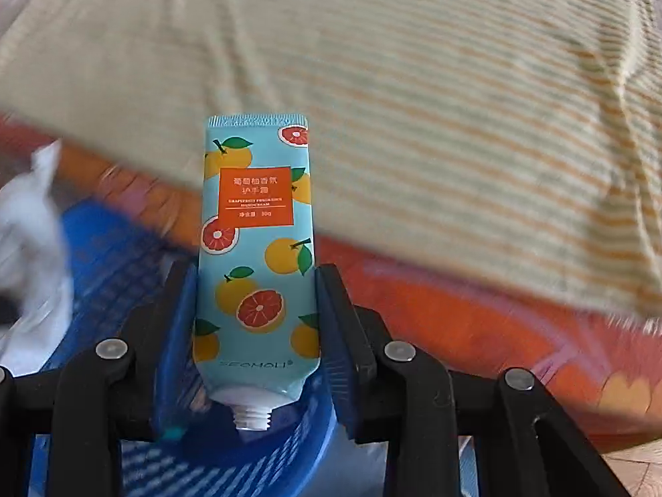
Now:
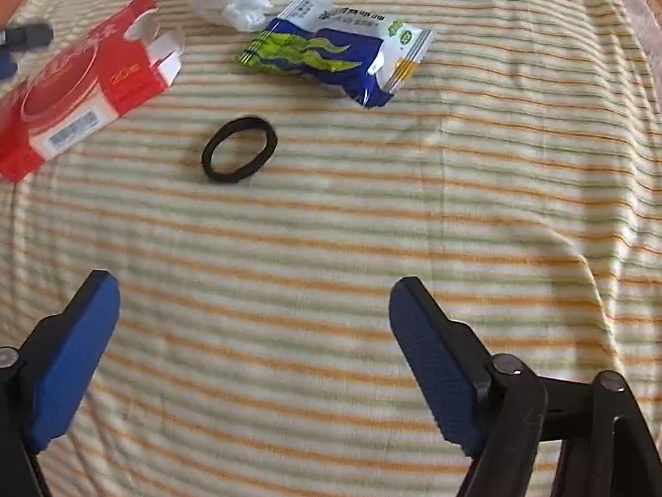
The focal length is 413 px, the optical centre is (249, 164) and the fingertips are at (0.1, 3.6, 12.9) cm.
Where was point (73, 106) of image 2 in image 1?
out of view
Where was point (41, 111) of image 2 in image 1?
out of view
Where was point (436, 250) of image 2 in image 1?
[506, 23]
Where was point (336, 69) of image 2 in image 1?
out of view
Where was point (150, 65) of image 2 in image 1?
out of view
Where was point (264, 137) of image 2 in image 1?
out of view
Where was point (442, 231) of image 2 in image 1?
[510, 17]
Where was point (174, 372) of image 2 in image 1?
[324, 51]
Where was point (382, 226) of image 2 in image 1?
[473, 3]
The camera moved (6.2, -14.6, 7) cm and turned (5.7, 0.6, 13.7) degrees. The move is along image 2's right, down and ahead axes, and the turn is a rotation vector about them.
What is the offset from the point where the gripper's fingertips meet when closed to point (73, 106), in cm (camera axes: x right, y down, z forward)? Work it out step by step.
Same point in image 1: out of view, so can't triangulate
Depth by eye ≈ 24.5 cm
Right of the camera ≈ -11.2 cm
Down from the camera ≈ -3.7 cm
From the fingertips = (right, down, depth) - fingertips = (-11.2, -3.7, 24.5) - (0.1, 3.6, 12.9) = (-11.3, -7.3, 11.6) cm
Between the fingers? no
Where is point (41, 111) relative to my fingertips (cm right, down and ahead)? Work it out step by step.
Same point in image 1: out of view, so can't triangulate
Depth by eye ≈ 25.3 cm
Right of the camera ≈ -14.1 cm
Down from the camera ≈ -3.6 cm
From the fingertips = (right, down, depth) - fingertips = (-14.1, -3.6, 25.3) - (0.1, 3.6, 12.9) = (-14.2, -7.2, 12.4) cm
Between the fingers? no
